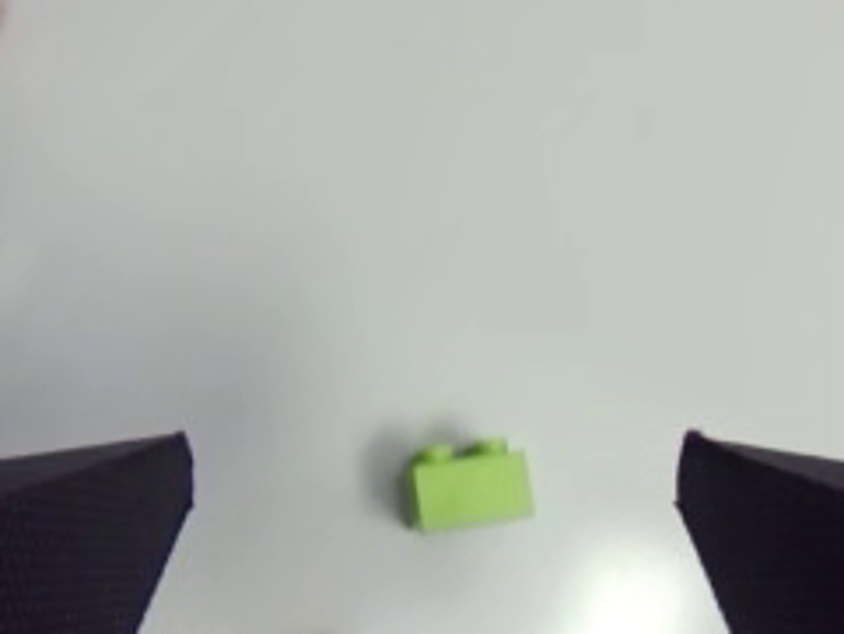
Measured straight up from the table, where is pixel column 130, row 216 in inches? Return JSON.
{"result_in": 0.0}
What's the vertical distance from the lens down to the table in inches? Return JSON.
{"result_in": 9.7}
